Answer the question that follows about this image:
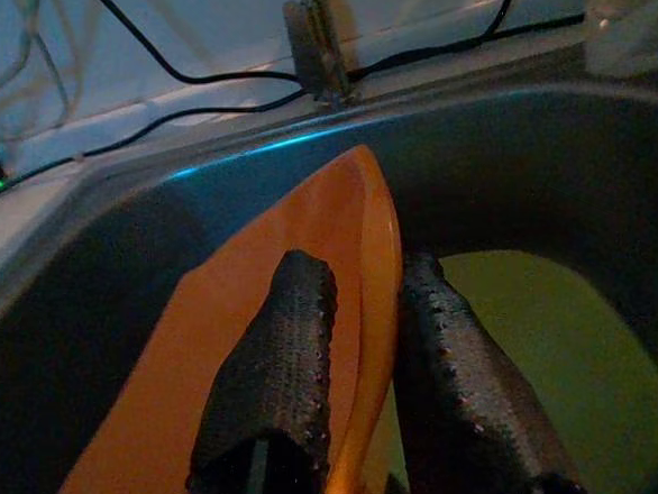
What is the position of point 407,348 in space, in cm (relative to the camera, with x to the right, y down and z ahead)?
(1.3, 1.6, 7.4)

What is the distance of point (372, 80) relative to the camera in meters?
0.426

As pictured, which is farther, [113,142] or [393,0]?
[113,142]

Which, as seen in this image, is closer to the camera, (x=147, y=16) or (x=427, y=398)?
(x=427, y=398)

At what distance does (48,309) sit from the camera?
340mm

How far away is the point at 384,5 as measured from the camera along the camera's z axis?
41.3 cm

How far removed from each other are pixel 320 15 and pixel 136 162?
0.231m

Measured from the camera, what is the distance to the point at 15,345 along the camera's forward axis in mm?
311

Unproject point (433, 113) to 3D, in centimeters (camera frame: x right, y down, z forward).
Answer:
(8.5, -10.8, 36.2)

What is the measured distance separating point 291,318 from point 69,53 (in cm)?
50.0

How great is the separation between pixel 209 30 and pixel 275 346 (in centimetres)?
44.1

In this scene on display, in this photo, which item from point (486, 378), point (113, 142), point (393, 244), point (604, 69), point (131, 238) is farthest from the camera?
point (113, 142)

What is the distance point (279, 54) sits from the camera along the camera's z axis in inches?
17.32

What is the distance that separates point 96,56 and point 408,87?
31.7 cm

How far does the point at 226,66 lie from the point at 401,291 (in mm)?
432

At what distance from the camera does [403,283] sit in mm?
82

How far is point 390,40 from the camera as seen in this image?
42.6 centimetres

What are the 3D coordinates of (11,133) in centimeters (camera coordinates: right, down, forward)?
(-36.3, -13.0, 50.3)

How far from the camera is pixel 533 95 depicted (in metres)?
0.333

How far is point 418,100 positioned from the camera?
37.2 cm

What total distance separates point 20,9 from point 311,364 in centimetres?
51.2

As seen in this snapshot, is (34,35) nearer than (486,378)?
No

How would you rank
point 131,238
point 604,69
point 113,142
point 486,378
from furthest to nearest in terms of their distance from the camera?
point 113,142, point 131,238, point 604,69, point 486,378
